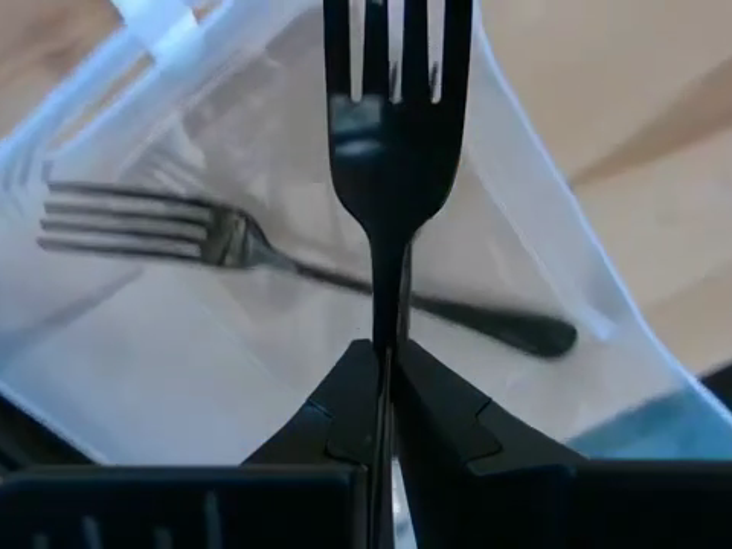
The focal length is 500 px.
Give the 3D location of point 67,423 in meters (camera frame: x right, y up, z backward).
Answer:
(-0.130, -0.065, -0.207)

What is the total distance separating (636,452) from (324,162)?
209 mm

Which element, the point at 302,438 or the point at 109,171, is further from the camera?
the point at 109,171

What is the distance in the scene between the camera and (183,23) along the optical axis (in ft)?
0.49

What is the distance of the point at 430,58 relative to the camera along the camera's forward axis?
0.09 metres

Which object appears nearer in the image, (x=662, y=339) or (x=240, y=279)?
(x=240, y=279)

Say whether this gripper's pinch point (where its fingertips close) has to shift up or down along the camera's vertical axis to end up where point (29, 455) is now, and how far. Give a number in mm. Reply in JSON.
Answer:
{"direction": "down", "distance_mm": 54}

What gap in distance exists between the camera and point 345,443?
62 mm

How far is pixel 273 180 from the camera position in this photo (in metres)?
0.17

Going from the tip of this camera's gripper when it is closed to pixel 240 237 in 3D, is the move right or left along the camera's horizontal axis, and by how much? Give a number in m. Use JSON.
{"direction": "left", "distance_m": 0.051}

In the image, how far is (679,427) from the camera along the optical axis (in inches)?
9.57

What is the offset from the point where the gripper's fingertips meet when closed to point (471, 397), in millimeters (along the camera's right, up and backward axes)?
(12, 1, 32)

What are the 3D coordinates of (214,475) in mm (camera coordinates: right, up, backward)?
(-11, -14, -34)

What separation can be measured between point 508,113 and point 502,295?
7.1 cm

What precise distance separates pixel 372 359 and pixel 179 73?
0.12 m

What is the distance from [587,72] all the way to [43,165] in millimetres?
188

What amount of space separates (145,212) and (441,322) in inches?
4.80

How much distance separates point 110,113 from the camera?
0.16 m

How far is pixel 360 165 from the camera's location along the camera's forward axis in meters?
0.09

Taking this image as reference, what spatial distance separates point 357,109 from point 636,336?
0.608 feet

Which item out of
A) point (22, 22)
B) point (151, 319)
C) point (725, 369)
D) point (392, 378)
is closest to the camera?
point (392, 378)

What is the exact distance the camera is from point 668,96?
17.7 cm

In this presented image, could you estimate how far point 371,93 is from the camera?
87mm

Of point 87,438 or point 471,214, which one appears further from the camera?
point 87,438

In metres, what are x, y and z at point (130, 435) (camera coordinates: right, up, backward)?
(-0.105, -0.072, -0.213)

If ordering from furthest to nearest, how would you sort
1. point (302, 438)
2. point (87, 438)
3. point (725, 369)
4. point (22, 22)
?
point (725, 369) → point (87, 438) → point (22, 22) → point (302, 438)

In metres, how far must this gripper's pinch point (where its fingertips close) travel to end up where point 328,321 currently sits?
0.09
